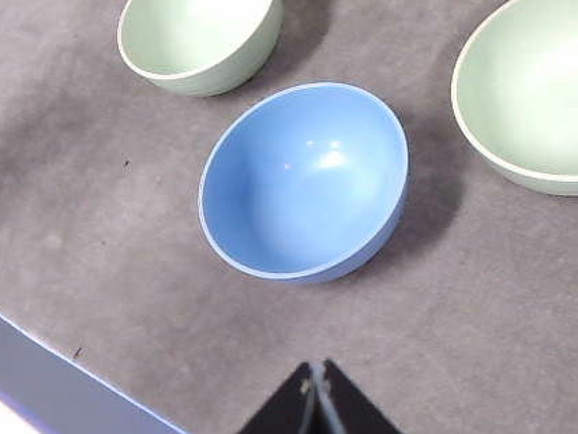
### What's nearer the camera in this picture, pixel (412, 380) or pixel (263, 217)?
pixel (412, 380)

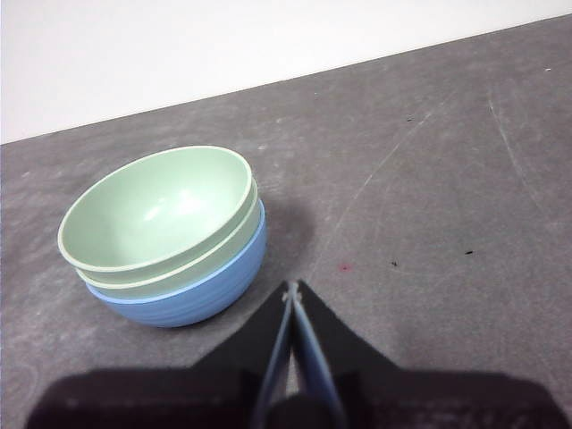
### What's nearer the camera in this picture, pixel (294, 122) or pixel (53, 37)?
pixel (294, 122)

